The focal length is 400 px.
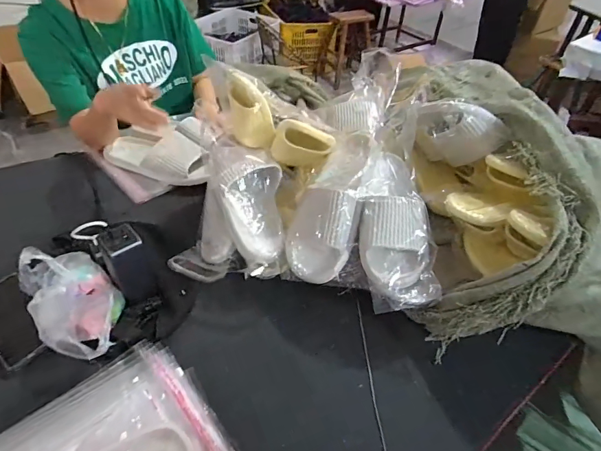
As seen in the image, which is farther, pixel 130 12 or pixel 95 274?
pixel 130 12

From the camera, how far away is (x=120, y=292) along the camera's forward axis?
619mm

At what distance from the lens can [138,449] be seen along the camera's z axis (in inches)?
18.08

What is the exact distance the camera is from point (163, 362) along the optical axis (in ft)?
1.768

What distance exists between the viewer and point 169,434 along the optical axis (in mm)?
475

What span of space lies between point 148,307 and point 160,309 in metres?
0.018

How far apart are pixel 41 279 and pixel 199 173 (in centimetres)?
34.6

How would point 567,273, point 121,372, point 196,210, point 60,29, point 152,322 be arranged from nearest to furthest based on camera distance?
point 567,273 → point 121,372 → point 152,322 → point 196,210 → point 60,29

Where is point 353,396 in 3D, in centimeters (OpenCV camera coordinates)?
(7.5, 24.1, 55.4)

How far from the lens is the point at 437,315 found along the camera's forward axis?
0.577 m

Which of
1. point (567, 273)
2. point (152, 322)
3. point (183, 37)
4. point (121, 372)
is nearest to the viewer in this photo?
point (567, 273)

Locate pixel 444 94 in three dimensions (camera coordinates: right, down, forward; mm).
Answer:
(283, -256, 757)

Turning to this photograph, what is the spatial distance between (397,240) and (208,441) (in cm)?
36.8

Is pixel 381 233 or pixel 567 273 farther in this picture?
pixel 381 233

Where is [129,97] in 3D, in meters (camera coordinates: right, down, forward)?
(-0.307, -0.231, 0.733)

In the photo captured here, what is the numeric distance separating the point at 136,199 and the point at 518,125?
736 millimetres

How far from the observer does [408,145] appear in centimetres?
63.6

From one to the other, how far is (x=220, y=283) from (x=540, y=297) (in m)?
0.465

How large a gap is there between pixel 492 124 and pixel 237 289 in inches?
19.52

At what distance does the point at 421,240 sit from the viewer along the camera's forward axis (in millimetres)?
587

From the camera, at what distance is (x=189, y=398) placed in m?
0.527

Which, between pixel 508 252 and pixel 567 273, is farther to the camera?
pixel 508 252

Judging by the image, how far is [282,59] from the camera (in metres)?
2.748
